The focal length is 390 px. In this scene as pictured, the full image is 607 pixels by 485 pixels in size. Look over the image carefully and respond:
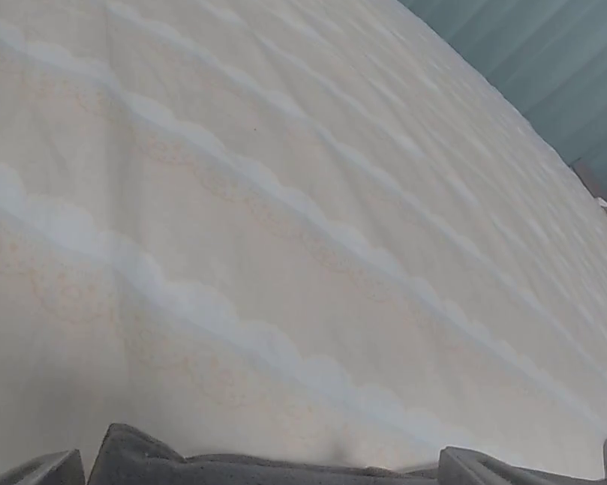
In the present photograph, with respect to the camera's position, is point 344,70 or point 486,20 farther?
point 486,20

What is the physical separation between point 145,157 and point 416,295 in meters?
0.15

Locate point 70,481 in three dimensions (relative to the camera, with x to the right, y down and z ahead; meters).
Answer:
(-0.055, 0.058, 0.074)

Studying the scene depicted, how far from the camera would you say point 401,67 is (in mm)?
464

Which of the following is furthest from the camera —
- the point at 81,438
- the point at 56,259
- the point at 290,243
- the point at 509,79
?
the point at 509,79

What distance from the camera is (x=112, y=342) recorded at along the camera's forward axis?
102 millimetres

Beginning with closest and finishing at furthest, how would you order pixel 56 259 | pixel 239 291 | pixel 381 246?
pixel 56 259, pixel 239 291, pixel 381 246

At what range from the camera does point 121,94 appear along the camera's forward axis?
0.521 ft

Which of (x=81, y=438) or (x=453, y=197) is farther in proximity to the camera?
(x=453, y=197)

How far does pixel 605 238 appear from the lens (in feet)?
2.94

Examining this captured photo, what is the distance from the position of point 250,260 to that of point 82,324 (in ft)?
0.23

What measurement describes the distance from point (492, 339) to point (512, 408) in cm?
4.6

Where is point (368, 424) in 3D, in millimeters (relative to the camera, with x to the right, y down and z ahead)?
(27, 72, 145)

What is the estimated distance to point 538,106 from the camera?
1342 millimetres

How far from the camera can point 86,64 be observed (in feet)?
0.51

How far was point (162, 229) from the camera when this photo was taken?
0.14 meters

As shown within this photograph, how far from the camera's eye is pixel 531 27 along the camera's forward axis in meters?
1.15

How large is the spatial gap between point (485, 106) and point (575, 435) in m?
0.62

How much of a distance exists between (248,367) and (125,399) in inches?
1.72

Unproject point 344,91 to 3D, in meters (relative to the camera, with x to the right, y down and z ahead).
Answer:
(0.034, -0.122, 0.306)

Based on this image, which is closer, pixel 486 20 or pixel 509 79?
pixel 486 20

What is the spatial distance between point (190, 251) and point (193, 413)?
0.189 feet

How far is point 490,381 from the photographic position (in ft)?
0.70
